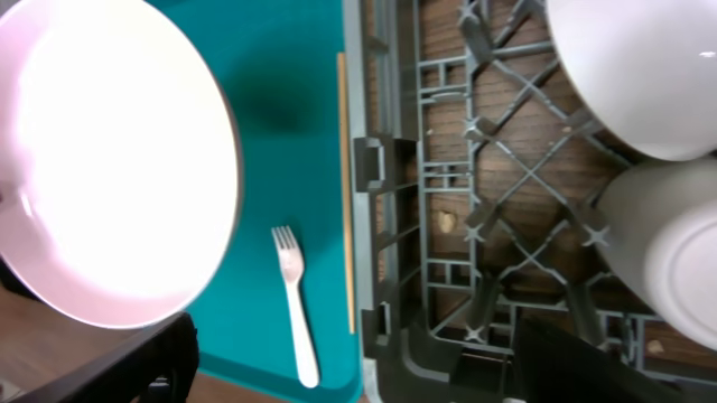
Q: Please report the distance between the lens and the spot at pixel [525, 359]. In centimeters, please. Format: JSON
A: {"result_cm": 8.9}
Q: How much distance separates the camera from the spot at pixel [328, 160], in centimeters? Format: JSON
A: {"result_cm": 31.4}
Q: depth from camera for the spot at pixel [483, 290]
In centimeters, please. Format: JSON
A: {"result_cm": 22.7}
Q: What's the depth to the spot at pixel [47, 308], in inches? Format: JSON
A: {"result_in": 22.7}
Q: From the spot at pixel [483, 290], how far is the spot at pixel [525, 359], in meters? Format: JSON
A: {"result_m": 0.144}
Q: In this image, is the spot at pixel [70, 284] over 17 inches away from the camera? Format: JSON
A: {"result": false}
